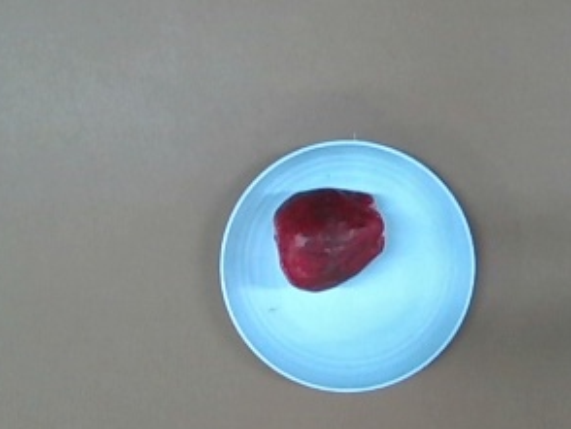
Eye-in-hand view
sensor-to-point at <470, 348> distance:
61.0 cm
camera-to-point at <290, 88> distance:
60.4 cm
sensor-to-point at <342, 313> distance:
61.0 cm
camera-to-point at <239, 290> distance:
60.4 cm
